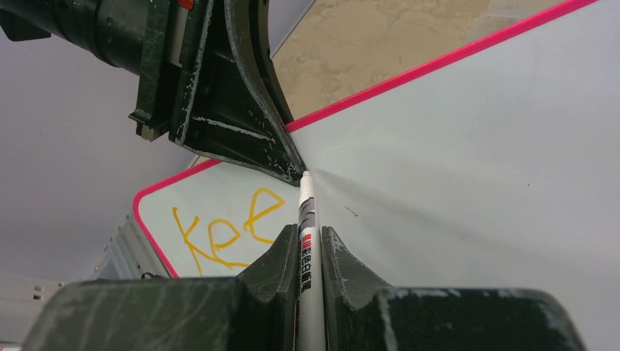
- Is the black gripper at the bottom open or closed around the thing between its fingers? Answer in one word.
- Closed
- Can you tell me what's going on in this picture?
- A black gripper holds a slim white pen-like object against a white board with a pink edge and orange handwriting, while another black mechanical part reaches in from the upper left.
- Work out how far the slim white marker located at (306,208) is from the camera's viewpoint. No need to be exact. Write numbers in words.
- Fifteen centimetres.
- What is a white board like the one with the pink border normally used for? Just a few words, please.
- Writing or drawing on
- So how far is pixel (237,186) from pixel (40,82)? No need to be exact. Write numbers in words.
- Forty-nine centimetres.
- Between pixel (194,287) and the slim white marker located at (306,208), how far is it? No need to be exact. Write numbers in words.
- Twelve centimetres.
